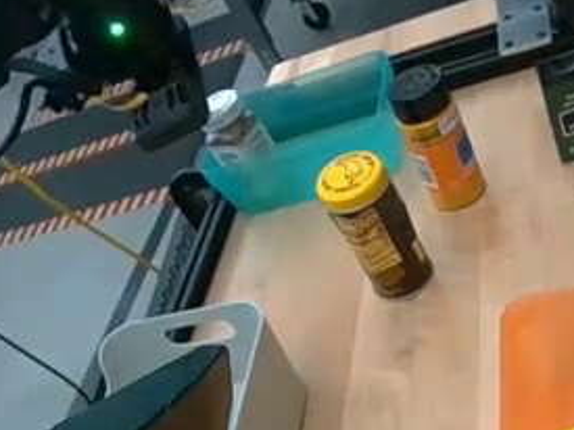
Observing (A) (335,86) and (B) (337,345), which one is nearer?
(B) (337,345)

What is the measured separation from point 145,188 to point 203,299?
2150mm

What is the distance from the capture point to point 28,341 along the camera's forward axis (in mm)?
2322

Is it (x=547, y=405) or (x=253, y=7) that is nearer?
(x=547, y=405)

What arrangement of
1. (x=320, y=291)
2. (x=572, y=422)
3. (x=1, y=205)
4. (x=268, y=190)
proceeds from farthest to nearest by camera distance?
(x=1, y=205) > (x=268, y=190) > (x=320, y=291) > (x=572, y=422)

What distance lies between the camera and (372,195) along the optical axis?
1.467 feet

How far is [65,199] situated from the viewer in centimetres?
298.1

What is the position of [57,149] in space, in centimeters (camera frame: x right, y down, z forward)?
(-110.3, -31.2, 344.9)

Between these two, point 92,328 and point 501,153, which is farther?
point 92,328

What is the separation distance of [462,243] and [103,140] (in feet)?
9.61

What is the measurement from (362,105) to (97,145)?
2704 millimetres

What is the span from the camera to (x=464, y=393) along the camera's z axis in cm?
41.6

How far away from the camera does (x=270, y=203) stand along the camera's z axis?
66.2 cm

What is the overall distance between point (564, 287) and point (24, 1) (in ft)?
1.31

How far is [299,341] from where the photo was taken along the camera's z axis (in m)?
0.52

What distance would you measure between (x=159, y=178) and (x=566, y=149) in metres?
2.31

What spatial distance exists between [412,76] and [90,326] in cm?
190.0

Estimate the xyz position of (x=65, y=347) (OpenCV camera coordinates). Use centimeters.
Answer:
(-69.3, 42.2, 219.3)

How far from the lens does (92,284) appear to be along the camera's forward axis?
2.38m

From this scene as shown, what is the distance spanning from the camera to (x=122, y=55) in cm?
49.6

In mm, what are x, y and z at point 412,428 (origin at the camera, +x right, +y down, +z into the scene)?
(79, 136, 414)

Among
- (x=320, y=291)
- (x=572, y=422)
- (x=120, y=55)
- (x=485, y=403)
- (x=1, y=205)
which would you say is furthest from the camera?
(x=1, y=205)

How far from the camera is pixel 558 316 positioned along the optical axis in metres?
0.36
